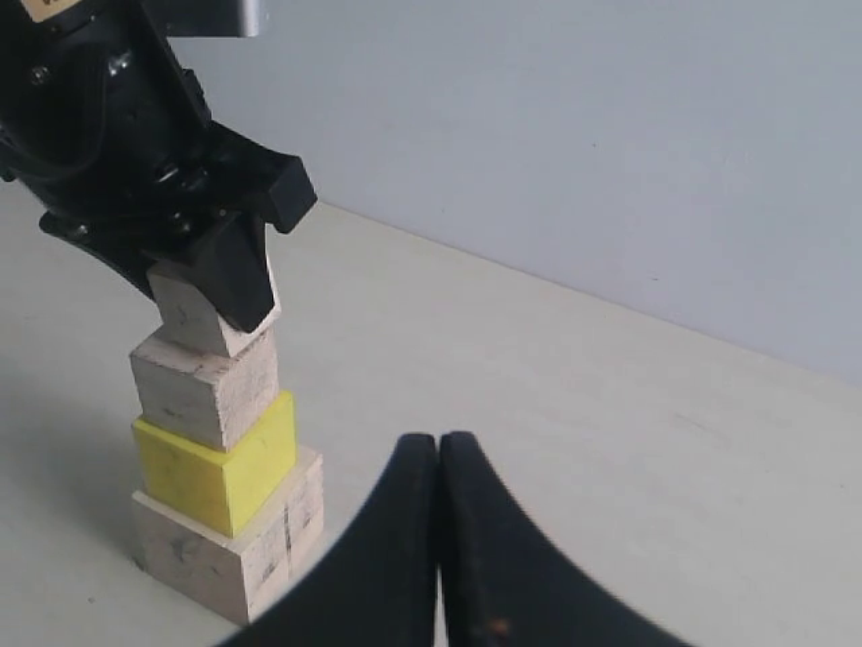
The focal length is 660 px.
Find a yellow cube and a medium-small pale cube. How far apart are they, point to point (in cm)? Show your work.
Yellow cube: at (217, 488), depth ~ 34.3 cm
Medium-small pale cube: at (205, 398), depth ~ 31.6 cm
Gap in the image plane ~ 5.0 cm
Depth gap = 34.3 - 31.6 = 2.7 cm
Total distance = sqrt(gap in the image plane**2 + depth gap**2) = sqrt(5.0**2 + 2.7**2) = 5.7 cm
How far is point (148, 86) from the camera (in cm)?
24.0
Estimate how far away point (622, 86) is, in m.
0.619
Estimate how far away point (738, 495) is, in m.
0.517
